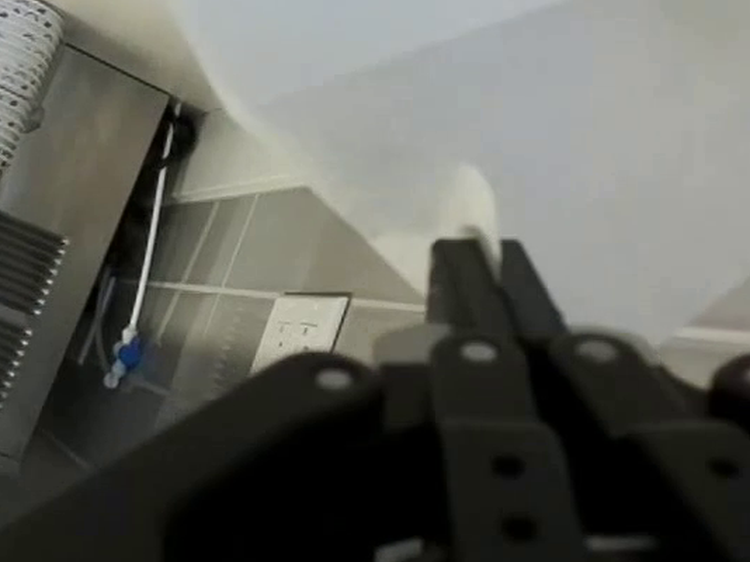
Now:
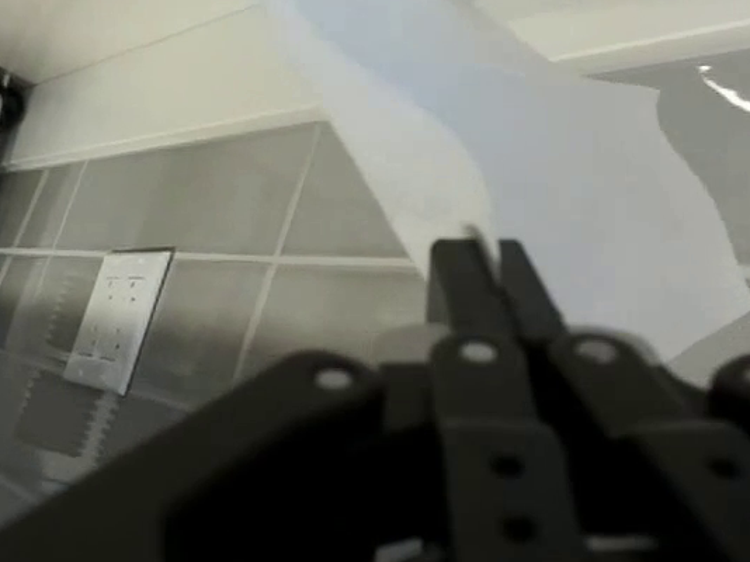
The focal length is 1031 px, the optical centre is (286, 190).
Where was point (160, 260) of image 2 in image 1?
[336, 307]
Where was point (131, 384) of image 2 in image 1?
hidden
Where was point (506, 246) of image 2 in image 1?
on the gripper
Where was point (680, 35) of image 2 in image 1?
out of view
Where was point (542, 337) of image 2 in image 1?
on the gripper
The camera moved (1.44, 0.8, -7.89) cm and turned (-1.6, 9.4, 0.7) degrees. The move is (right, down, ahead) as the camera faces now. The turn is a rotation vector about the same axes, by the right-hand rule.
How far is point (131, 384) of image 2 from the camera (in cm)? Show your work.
Match in image 1: hidden, so can't triangulate
Estimated depth ~ 81.0 cm
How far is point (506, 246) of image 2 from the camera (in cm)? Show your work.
Match in image 1: it moves with the camera, so can't triangulate
Estimated depth ~ 16.1 cm
